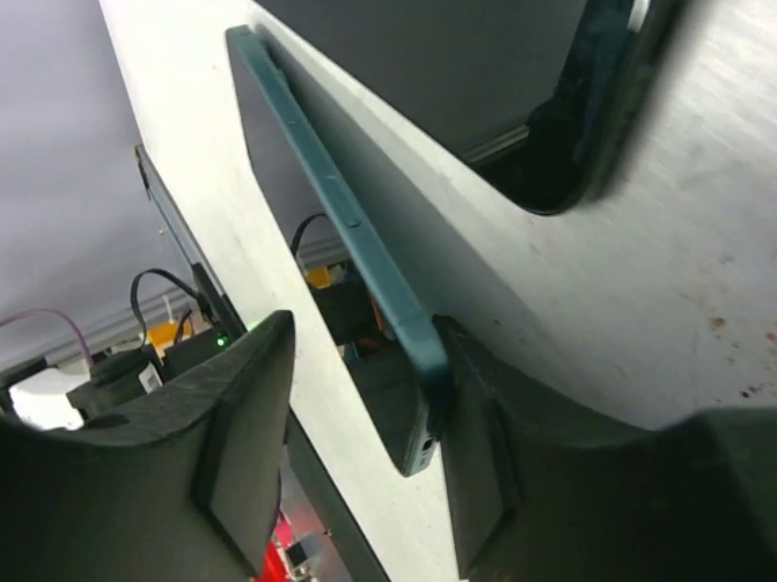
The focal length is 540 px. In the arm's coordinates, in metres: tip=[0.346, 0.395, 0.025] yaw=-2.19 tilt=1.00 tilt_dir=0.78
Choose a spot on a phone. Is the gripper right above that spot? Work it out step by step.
Phone: pixel (405, 386)
Going straight down, the gripper lands at: (363, 322)
Gap right in the picture ≈ 0.025 m
Gap up in the picture ≈ 0.003 m
Picture right, in the arm's axes = (cos(yaw), sin(yaw)) = (cos(-2.19), sin(-2.19)) = (-0.580, -0.814)
Picture up, in the arm's axes = (-sin(yaw), cos(yaw)) = (0.814, -0.580)
Move = gap right · picture right + gap up · picture up = 0.025 · (-0.580, -0.814) + 0.003 · (0.814, -0.580) = (-0.012, -0.022) m
Goal = tip + move = (0.346, 0.395) + (-0.012, -0.022) = (0.334, 0.373) m
Distance to move = √((-0.012)² + (-0.022)²) = 0.025 m
Lined up (within 0.02 m)? 0.025 ≥ 0.02, so no
